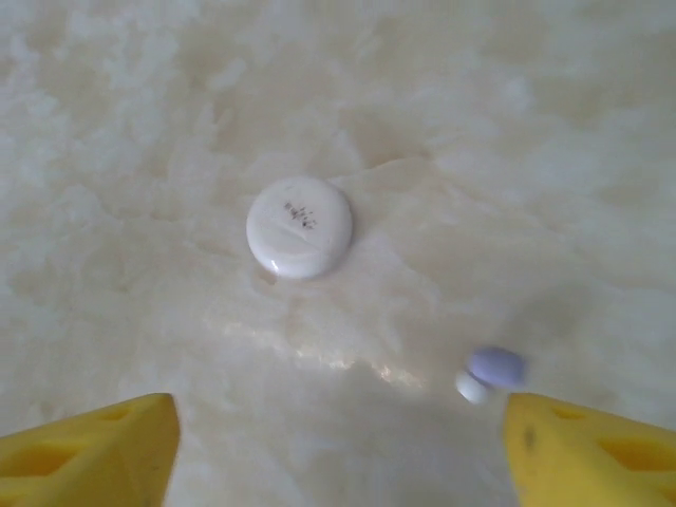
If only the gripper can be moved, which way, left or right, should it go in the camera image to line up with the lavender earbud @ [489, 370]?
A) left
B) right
B
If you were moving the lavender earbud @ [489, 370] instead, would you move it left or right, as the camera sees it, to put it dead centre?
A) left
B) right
A
